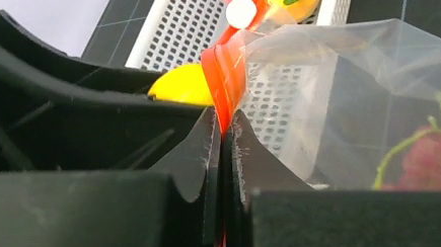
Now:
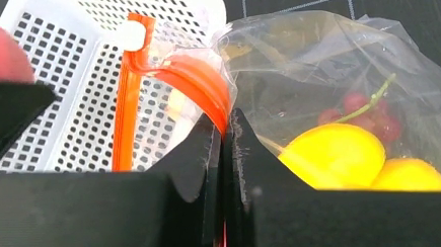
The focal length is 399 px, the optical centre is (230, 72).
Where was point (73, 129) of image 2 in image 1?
hidden
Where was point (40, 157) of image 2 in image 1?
hidden
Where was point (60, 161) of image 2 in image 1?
hidden
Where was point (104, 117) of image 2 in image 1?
hidden
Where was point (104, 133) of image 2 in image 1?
hidden
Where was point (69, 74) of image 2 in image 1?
hidden
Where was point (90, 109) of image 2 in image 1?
hidden
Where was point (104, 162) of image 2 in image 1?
hidden
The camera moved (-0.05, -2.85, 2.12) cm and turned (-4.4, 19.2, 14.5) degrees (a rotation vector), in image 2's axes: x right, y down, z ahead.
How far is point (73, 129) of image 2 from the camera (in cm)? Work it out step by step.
Same point in image 1: hidden, so can't triangulate
Estimated depth ≈ 46.0 cm
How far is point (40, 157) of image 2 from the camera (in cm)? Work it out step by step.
Same point in image 1: hidden, so can't triangulate
Estimated depth ≈ 44.7 cm
